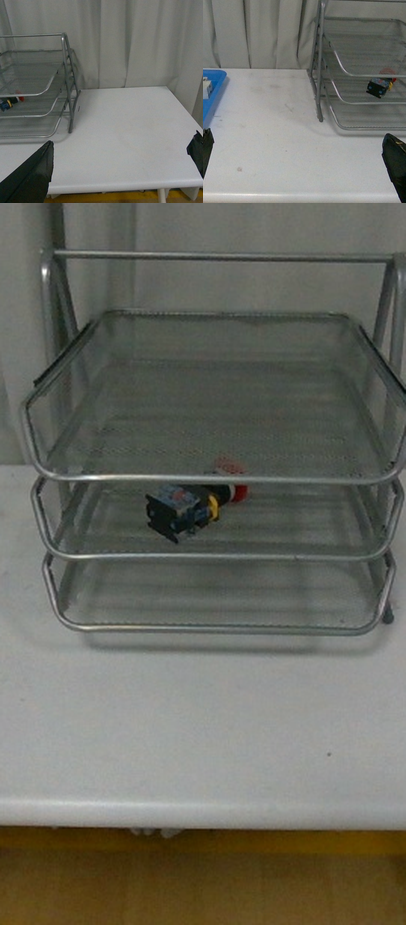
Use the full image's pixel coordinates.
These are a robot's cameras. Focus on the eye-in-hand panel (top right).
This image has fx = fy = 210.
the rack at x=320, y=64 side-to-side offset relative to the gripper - 10.2 cm right.
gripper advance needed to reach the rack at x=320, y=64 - 39.5 cm.
